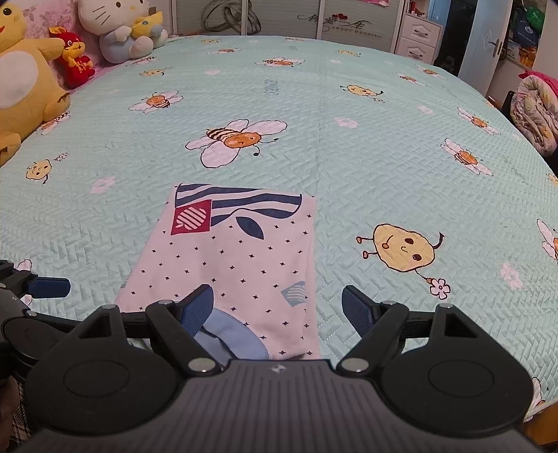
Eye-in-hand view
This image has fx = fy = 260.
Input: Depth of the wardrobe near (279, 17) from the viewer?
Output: Its depth is about 176.3 cm.
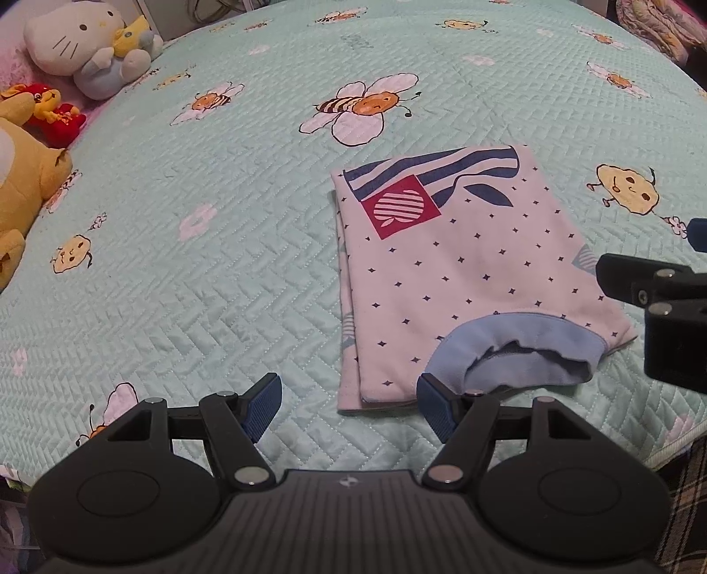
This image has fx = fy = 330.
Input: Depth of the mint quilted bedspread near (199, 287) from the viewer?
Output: Its depth is about 28.0 cm.
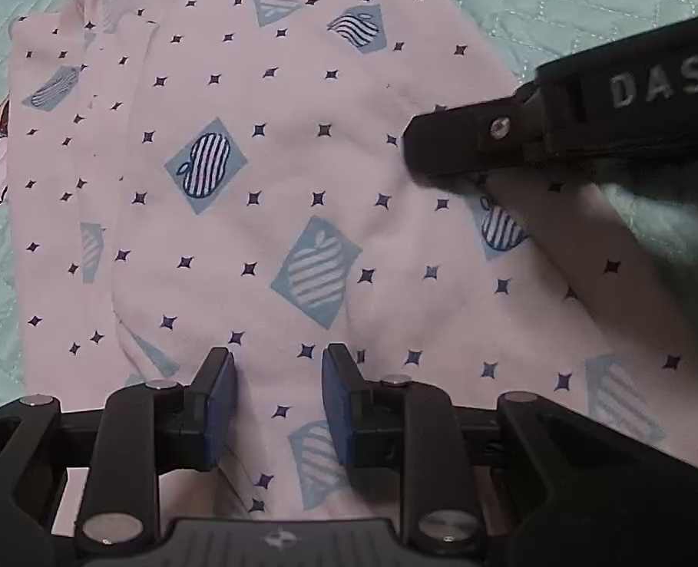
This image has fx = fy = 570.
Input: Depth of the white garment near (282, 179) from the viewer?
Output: Its depth is about 17.3 cm.
